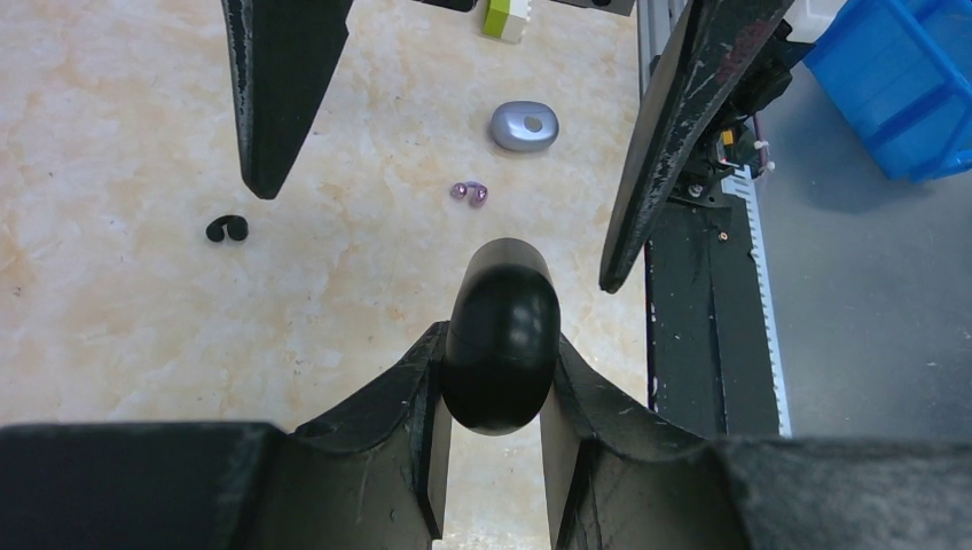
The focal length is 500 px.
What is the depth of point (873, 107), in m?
0.589
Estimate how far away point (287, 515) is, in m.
0.039
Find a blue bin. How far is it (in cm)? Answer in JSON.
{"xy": [888, 60], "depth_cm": 56.3}
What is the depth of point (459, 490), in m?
0.328
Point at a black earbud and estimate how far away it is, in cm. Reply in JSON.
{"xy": [237, 228], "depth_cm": 35.3}
